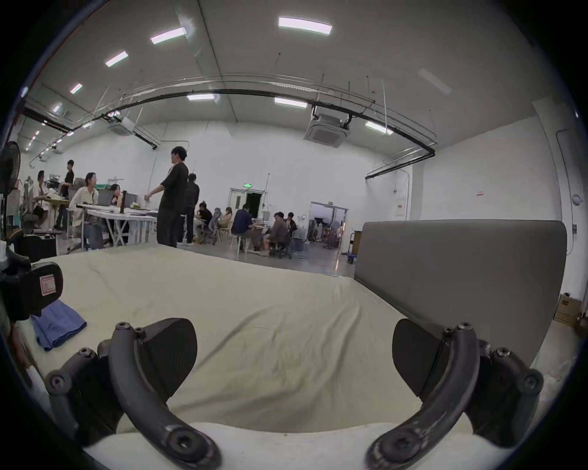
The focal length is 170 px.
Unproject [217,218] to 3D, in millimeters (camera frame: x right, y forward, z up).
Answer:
(-2127, 4520, 468)

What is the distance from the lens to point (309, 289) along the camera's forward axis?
1.022m

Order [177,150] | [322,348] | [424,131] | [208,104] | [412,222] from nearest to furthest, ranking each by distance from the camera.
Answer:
[322,348] < [412,222] < [177,150] < [424,131] < [208,104]

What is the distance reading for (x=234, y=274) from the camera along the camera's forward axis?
105.5 cm

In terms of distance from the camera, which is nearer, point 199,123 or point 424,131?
point 424,131

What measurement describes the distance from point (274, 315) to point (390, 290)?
0.707m

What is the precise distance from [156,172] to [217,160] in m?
3.241

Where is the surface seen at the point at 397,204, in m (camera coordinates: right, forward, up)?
(5.011, 7.442, 1.505)

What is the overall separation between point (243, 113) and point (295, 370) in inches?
323.57

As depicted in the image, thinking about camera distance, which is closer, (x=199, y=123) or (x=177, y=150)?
(x=177, y=150)

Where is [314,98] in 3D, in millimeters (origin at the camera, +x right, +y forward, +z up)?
(670, 4555, 4502)

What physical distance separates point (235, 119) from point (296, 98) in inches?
181.44

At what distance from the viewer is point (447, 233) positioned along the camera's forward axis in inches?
22.08

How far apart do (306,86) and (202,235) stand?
5.425m

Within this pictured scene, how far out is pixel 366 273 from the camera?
125.0 cm

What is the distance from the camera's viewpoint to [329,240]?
7758 mm

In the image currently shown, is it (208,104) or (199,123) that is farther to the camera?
(199,123)

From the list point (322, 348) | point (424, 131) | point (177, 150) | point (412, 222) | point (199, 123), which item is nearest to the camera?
point (322, 348)

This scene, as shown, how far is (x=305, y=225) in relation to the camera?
7381mm

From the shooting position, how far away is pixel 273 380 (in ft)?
1.011

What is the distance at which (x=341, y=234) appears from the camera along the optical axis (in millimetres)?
7591

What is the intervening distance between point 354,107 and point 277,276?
597.0cm

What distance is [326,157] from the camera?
728.1 centimetres
